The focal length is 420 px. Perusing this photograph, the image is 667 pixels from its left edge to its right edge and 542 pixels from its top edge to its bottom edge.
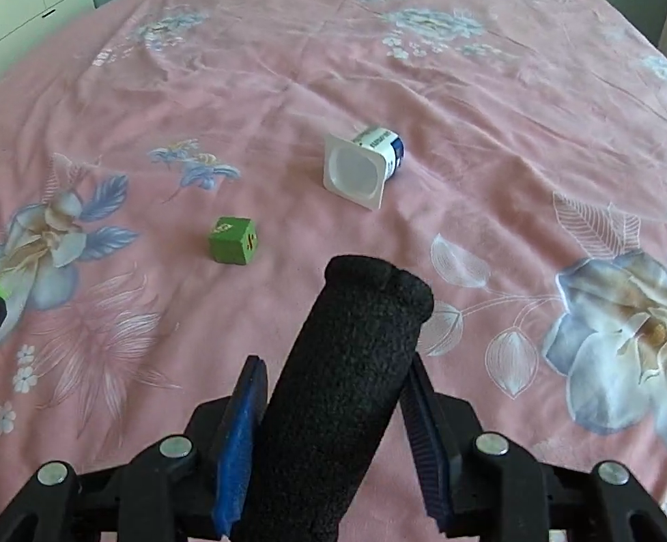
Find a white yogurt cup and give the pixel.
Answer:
(364,161)

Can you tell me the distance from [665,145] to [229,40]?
2.541ft

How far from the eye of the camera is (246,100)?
52.4 cm

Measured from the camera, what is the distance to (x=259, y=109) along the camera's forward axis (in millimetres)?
507

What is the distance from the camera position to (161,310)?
1.055 ft

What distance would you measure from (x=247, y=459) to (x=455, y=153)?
41.7 centimetres

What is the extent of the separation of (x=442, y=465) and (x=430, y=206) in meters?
0.338

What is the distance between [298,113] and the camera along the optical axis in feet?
1.625

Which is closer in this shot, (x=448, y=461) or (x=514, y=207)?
(x=448, y=461)

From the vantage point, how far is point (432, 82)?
53.8 cm

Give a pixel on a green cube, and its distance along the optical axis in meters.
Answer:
(232, 241), 0.337 meters

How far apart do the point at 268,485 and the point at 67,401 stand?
26.4 centimetres

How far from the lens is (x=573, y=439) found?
0.236 m

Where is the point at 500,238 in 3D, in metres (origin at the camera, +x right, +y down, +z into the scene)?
(0.151, -0.029, 0.359)

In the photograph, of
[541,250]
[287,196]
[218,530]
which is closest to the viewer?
[218,530]

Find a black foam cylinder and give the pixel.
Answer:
(336, 414)

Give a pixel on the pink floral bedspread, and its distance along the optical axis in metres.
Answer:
(541, 93), 0.535 metres

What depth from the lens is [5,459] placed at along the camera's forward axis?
0.757 feet

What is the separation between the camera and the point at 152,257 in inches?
14.08

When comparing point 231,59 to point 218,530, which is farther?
point 231,59

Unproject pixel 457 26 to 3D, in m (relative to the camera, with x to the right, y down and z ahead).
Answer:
(0.252, -0.494, 0.718)
